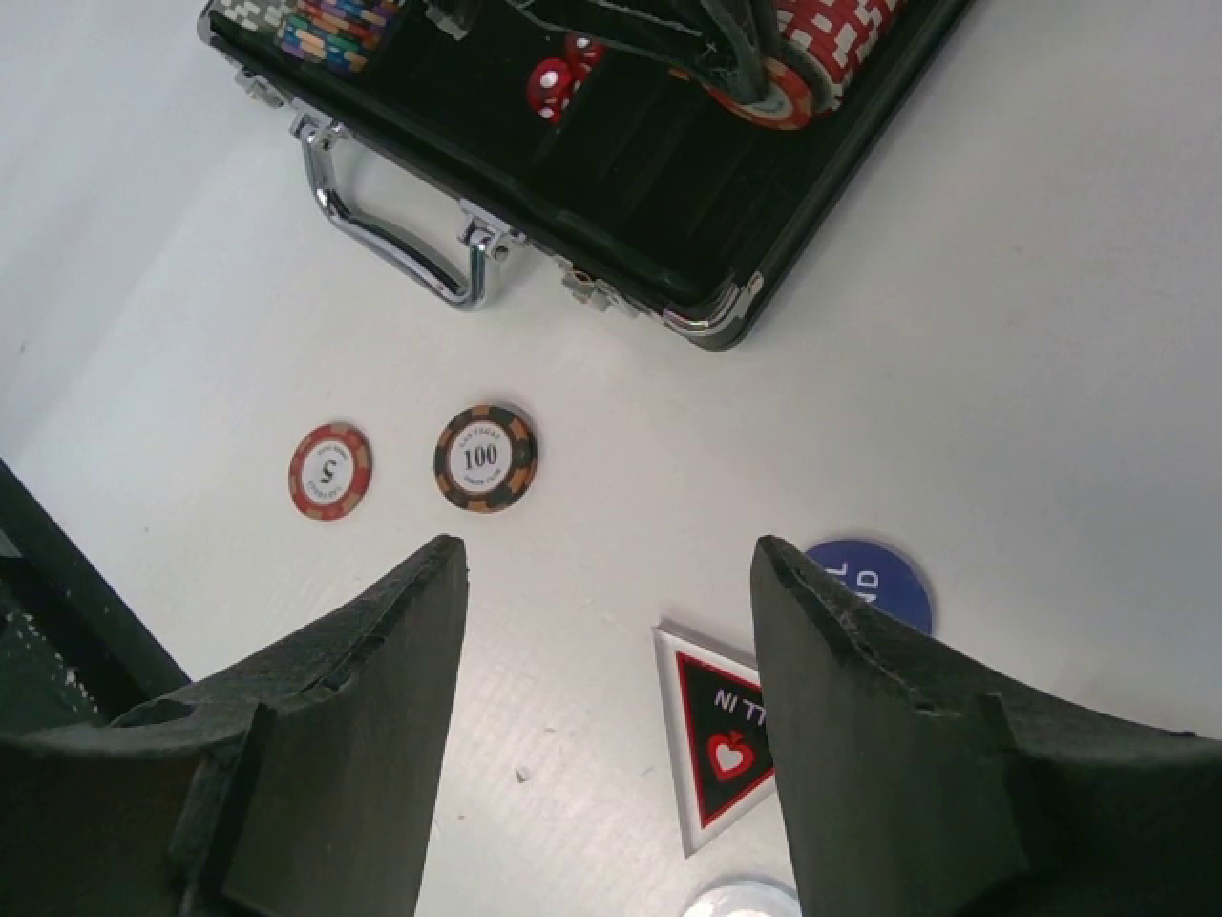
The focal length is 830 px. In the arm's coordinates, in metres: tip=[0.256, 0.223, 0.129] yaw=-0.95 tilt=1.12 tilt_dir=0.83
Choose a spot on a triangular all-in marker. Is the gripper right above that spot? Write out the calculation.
Triangular all-in marker: pixel (709, 682)
Going straight down, the gripper lands at: (764, 579)
Offset right in the image ≈ -0.019 m
Offset up in the image ≈ -0.033 m
Image right, in the arm's axes = (cos(yaw), sin(yaw)) = (cos(-0.95), sin(-0.95)) = (0.582, -0.813)
Image up, in the arm's axes = (-sin(yaw), cos(yaw)) = (0.813, 0.582)
Move = offset right × image right + offset up × image up = -0.019 × (0.582, -0.813) + (-0.033) × (0.813, 0.582) = (-0.038, -0.004) m
New position = tip + move = (0.256, 0.223) + (-0.038, -0.004) = (0.218, 0.219) m
Distance to move = √((-0.038)² + (-0.004)²) = 0.038 m
Lined up (within 0.02 m)? 0.038 ≥ 0.02, so no
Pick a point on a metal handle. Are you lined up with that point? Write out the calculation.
Metal handle: pixel (411, 256)
Going straight down, the gripper lands at: (764, 579)
Offset right in the image ≈ -0.139 m
Offset up in the image ≈ 0.131 m
Image right, in the arm's axes = (cos(yaw), sin(yaw)) = (cos(-0.95), sin(-0.95)) = (0.582, -0.813)
Image up, in the arm's axes = (-sin(yaw), cos(yaw)) = (0.813, 0.582)
Move = offset right × image right + offset up × image up = -0.139 × (0.582, -0.813) + 0.131 × (0.813, 0.582) = (0.026, 0.189) m
New position = tip + move = (0.256, 0.223) + (0.026, 0.189) = (0.282, 0.412) m
Distance to move = √(0.026² + 0.189²) = 0.191 m
Lined up (within 0.02 m)? 0.191 ≥ 0.02, so no
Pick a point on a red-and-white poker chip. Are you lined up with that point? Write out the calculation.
Red-and-white poker chip: pixel (333, 467)
Going straight down, the gripper lands at: (764, 579)
Offset right in the image ≈ -0.177 m
Offset up in the image ≈ 0.048 m
Image right, in the arm's axes = (cos(yaw), sin(yaw)) = (cos(-0.95), sin(-0.95)) = (0.582, -0.813)
Image up, in the arm's axes = (-sin(yaw), cos(yaw)) = (0.813, 0.582)
Move = offset right × image right + offset up × image up = -0.177 × (0.582, -0.813) + 0.048 × (0.813, 0.582) = (-0.064, 0.172) m
New position = tip + move = (0.256, 0.223) + (-0.064, 0.172) = (0.192, 0.395) m
Distance to move = √((-0.064)² + 0.172²) = 0.184 m
Lined up (within 0.02 m)? 0.184 ≥ 0.02, so no
